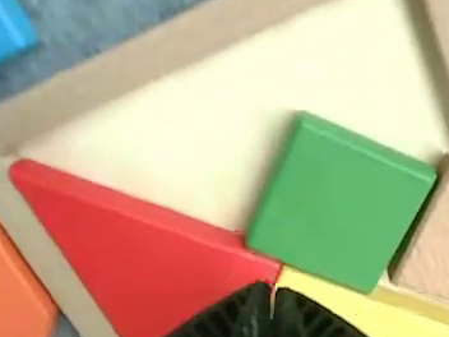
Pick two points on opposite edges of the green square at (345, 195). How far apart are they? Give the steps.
True span ≈ 3.7 cm
Edges: (312, 274), (369, 139)
Span in the image = sqrt((369 - 312)^2 + (274 - 139)^2) = 147 px
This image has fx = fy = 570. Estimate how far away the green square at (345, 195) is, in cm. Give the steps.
Depth = focal length * true span / span in the image = 570 * 3.7 / 147 = 14.3 cm
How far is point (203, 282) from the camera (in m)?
0.145
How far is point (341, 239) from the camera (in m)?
0.141
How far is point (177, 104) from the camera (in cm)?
13.4
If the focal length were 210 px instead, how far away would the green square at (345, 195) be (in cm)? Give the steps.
Depth = focal length * true span / span in the image = 210 * 3.7 / 147 = 5.3 cm
